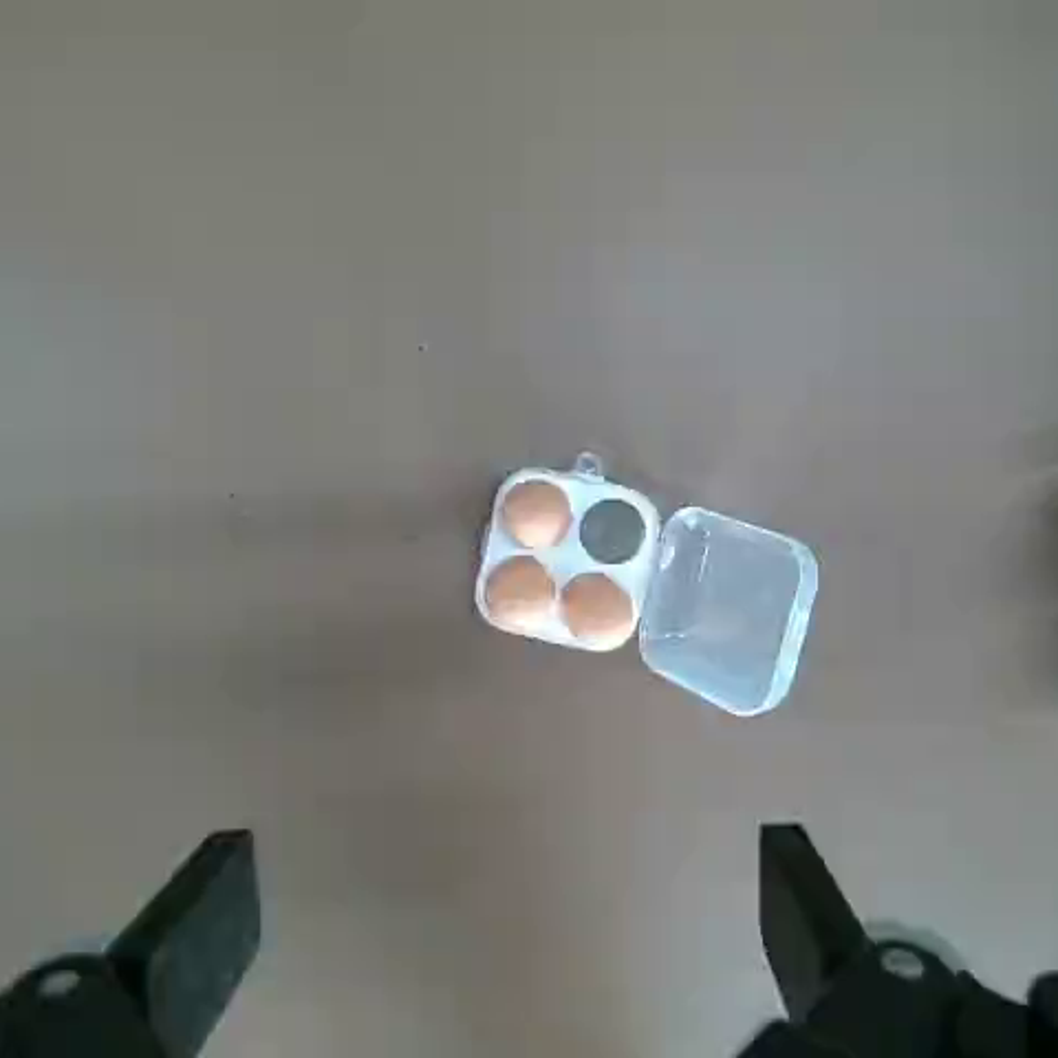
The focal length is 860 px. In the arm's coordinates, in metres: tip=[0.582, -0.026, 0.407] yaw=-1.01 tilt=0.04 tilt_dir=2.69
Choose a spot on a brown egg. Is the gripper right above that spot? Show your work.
Brown egg: pixel (538, 516)
Spot straight below the gripper: (573, 538)
Error right in the picture ≈ -0.020 m
Error up in the picture ≈ 0.016 m
Picture right, in the arm's axes = (cos(yaw), sin(yaw)) = (cos(-1.01), sin(-1.01)) = (0.532, -0.847)
Picture up, in the arm's axes = (-sin(yaw), cos(yaw)) = (0.847, 0.532)
Move = error right × picture right + error up × picture up = -0.020 × (0.532, -0.847) + 0.016 × (0.847, 0.532) = (0.003, 0.025) m
Goal = tip + move = (0.582, -0.026) + (0.003, 0.025) = (0.585, -0.001) m
Length of the move = √(0.003² + 0.025²) = 0.025 m
Lined up (within 0.02 m)? 0.025 ≥ 0.02, so no
